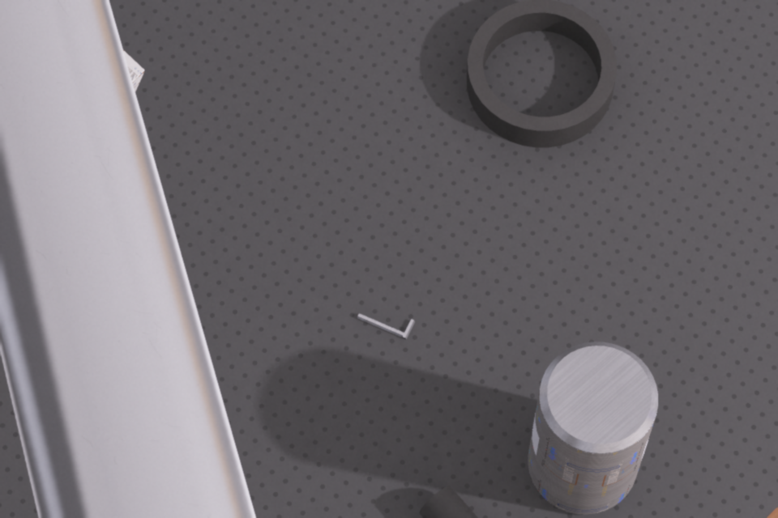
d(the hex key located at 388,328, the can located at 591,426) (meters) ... 0.19
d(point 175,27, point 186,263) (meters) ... 0.17
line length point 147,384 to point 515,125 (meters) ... 0.64
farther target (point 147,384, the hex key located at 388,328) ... hex key located at 388,328
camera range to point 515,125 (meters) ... 1.42
